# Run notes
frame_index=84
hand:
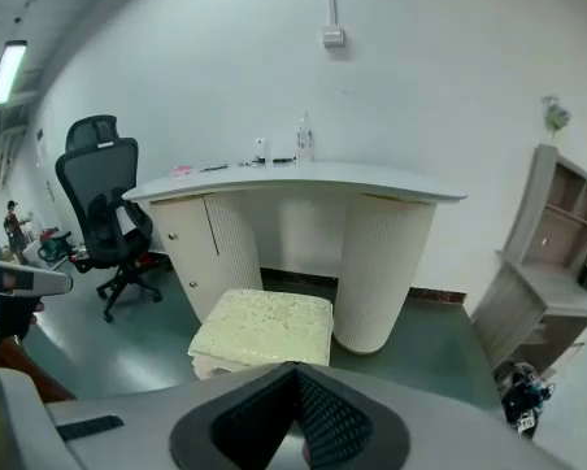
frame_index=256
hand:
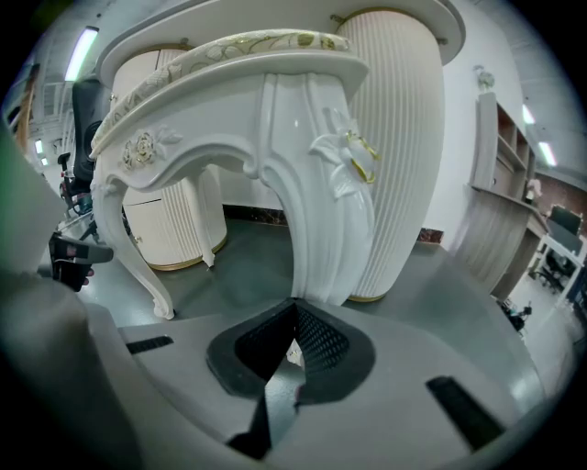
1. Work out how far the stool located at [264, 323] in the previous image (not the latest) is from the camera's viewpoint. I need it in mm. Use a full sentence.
Along the camera's viewing axis, the stool located at [264, 323] in the previous image (not the latest) is 458mm out.
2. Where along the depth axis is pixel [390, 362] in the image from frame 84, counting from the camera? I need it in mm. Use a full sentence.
Looking through the camera, pixel [390, 362] in the image from frame 84 is about 732mm away.
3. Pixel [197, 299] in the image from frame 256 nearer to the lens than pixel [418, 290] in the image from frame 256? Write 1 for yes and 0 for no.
1
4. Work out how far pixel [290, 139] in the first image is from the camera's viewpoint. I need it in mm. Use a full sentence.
In camera coordinates, pixel [290, 139] in the first image has a depth of 892mm.
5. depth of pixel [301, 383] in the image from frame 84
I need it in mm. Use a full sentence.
The distance between the camera and pixel [301, 383] in the image from frame 84 comes out to 85mm.
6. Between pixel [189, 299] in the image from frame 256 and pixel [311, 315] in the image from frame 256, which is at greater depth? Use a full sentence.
Comparing pixel [311, 315] in the image from frame 256 and pixel [189, 299] in the image from frame 256, the more distant object is pixel [189, 299] in the image from frame 256.
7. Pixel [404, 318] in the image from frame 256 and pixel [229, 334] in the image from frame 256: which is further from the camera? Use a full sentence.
Of pixel [404, 318] in the image from frame 256 and pixel [229, 334] in the image from frame 256, the camera is farther from pixel [404, 318] in the image from frame 256.
